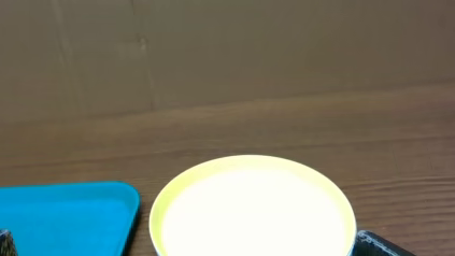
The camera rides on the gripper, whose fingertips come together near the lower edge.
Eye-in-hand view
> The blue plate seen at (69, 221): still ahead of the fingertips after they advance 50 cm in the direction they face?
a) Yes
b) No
b
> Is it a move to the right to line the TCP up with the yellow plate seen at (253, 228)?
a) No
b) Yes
b
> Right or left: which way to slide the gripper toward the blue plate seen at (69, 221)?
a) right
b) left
b
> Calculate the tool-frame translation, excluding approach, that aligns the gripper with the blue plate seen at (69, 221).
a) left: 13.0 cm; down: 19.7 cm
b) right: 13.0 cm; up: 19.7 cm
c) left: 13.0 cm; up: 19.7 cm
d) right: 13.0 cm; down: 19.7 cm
a
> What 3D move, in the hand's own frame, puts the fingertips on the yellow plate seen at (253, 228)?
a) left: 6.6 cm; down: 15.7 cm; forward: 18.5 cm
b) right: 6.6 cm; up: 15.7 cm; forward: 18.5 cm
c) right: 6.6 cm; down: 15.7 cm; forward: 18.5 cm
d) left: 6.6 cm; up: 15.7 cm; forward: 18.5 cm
c
